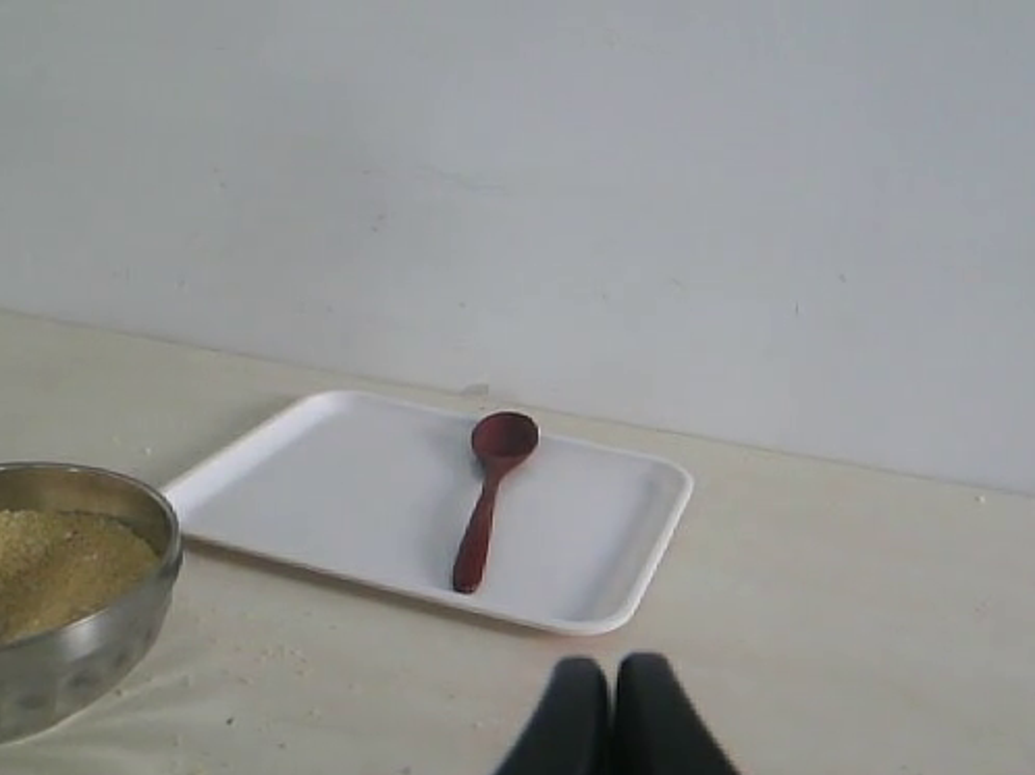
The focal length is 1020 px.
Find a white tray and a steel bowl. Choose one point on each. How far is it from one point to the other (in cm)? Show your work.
White tray: pixel (354, 487), depth ≈ 59.3 cm
Steel bowl: pixel (21, 686), depth ≈ 35.2 cm
Gap across the image ≈ 7.9 cm
Depth gap = 59.3 − 35.2 = 24.1 cm
Straight-line distance = √(gap across the image² + depth gap²) = √(7.9² + 24.1²) = 25.4 cm
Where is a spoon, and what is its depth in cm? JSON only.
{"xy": [506, 437], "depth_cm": 64.7}
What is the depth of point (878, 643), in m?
0.513
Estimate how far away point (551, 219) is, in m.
0.662
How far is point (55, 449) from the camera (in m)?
0.599
